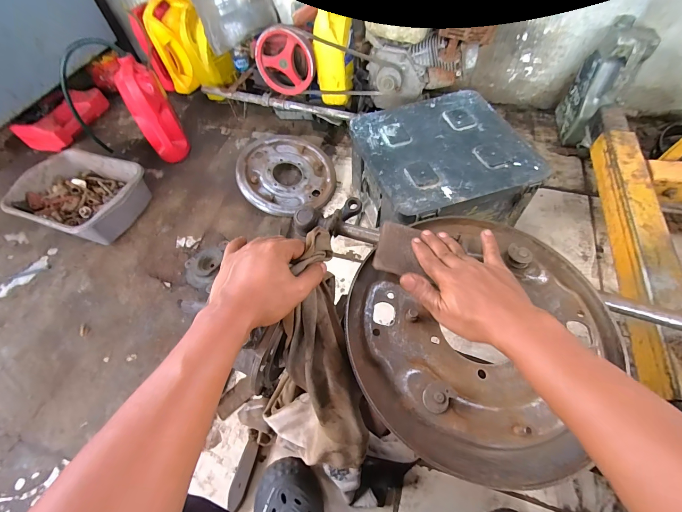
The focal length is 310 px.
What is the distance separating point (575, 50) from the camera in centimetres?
92.6

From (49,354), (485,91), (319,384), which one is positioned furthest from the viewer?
(485,91)

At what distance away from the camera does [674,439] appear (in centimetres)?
19.7

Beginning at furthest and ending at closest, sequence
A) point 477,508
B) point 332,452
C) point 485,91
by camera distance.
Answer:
point 485,91, point 477,508, point 332,452

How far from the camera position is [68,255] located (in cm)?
84.3

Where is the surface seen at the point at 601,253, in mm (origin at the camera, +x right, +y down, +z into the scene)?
(679, -6, 804)

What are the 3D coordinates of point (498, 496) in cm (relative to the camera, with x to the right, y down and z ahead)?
(28.0, 42.9, 55.1)

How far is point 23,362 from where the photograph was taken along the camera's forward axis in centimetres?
68.7

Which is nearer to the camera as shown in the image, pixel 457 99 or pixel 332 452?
pixel 332 452

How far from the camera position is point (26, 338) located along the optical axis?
0.726 m

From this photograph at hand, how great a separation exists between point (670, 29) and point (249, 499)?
4.976 ft

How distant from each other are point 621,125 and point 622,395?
89.2 cm

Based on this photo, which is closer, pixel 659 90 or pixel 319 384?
pixel 319 384

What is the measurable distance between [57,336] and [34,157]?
737 mm

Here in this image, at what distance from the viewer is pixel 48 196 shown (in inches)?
33.21

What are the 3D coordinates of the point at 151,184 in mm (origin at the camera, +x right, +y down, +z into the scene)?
(-601, -225, 979)

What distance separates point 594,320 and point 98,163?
1168 millimetres

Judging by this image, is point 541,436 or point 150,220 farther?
point 150,220

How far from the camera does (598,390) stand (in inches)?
9.17

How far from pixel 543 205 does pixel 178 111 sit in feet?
4.135

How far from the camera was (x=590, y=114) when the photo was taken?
89.0 cm

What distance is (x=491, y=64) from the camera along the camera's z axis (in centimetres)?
102.6

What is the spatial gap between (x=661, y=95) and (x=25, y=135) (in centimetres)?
196.3
